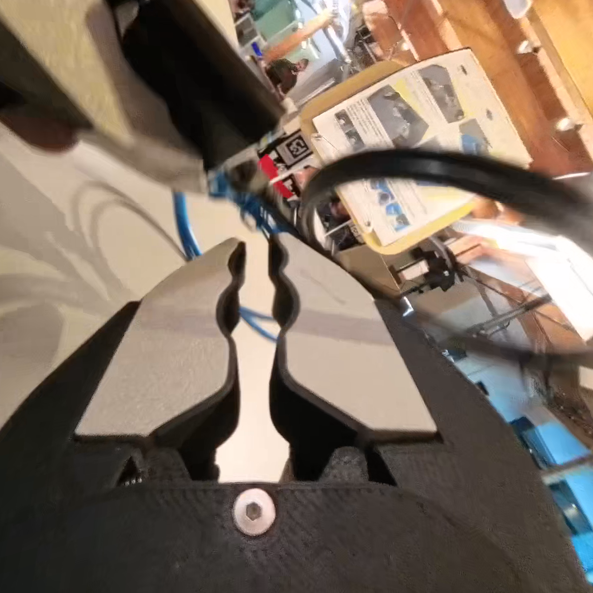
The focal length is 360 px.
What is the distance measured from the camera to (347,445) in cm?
6.9

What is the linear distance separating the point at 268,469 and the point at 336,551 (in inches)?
8.74

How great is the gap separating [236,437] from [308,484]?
0.636 feet

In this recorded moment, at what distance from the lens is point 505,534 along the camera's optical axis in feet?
0.190

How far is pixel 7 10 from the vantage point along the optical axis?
72mm

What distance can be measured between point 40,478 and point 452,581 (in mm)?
60

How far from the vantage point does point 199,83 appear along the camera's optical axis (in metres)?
0.100

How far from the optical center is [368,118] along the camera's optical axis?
0.675 metres

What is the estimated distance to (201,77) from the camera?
0.099 m

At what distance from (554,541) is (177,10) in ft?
0.449

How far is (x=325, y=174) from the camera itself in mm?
108

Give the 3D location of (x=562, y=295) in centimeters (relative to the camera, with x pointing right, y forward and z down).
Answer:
(51.2, 76.9, -1.2)

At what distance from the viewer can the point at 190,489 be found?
0.177 ft

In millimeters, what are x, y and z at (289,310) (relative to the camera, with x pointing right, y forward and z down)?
(-3, 99, 3)

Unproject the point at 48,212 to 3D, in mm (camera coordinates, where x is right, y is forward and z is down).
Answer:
(-127, 165, -43)

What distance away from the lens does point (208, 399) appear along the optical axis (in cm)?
7.0
